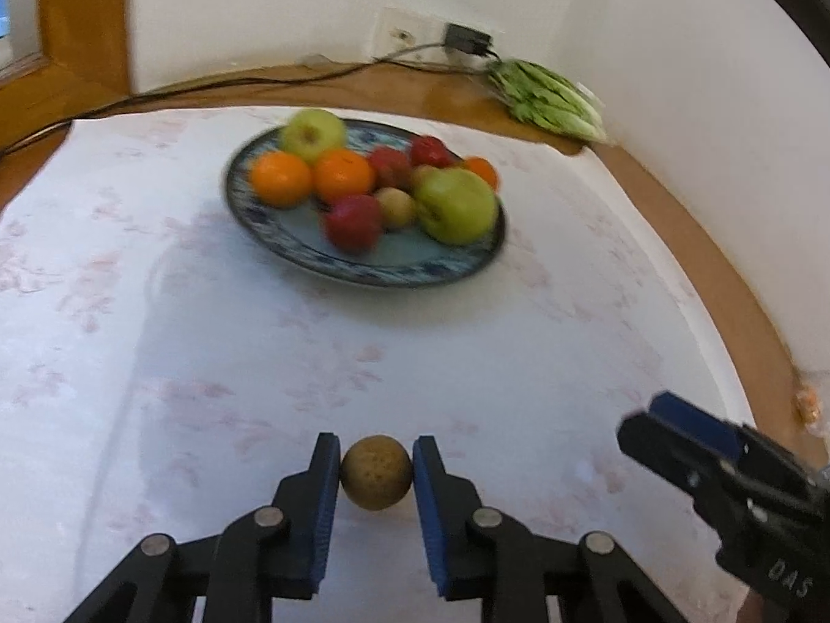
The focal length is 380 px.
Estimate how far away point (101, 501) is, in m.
0.109
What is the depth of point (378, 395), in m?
0.159
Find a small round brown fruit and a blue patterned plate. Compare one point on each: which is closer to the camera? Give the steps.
Small round brown fruit: at (377, 473), depth ≈ 11.2 cm
Blue patterned plate: at (388, 273), depth ≈ 18.5 cm
Comparison: 11.2 < 18.5
Answer: small round brown fruit
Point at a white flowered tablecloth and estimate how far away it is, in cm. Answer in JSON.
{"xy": [203, 359], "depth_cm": 15.0}
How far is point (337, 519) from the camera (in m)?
0.130
